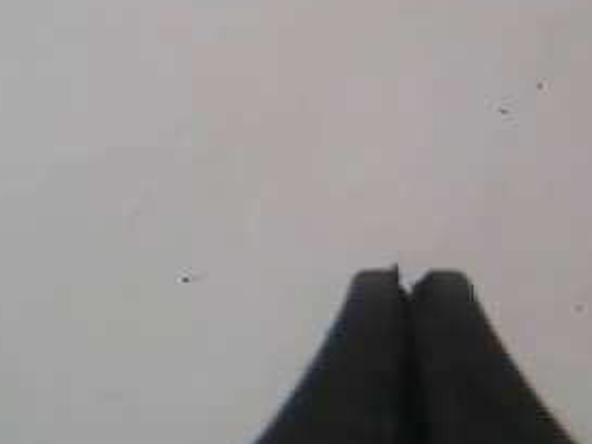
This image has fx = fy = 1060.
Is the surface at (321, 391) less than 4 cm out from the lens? nope
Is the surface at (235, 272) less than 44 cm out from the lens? yep
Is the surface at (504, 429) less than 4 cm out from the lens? nope
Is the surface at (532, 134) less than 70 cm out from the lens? yep
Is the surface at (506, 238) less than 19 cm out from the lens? nope
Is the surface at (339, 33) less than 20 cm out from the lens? nope
